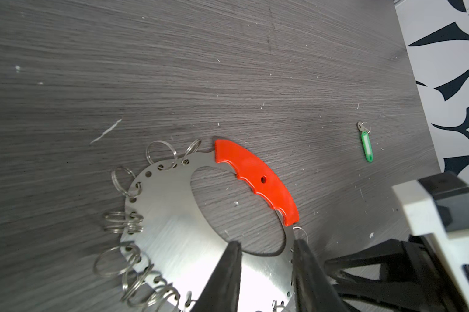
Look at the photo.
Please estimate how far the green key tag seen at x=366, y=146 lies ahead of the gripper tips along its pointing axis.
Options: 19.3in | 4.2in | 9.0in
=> 9.0in
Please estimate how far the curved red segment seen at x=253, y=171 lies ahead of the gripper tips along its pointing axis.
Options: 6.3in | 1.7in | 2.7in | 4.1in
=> 4.1in
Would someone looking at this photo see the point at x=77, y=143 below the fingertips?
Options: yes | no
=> no
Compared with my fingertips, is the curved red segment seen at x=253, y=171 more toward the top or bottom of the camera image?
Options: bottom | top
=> top
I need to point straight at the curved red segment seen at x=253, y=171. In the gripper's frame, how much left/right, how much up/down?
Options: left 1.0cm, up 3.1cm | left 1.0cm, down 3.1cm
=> left 1.0cm, down 3.1cm
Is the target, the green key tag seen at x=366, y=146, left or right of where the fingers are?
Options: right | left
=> right
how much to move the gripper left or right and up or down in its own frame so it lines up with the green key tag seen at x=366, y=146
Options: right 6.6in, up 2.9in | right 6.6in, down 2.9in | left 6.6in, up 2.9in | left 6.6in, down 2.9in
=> right 6.6in, down 2.9in
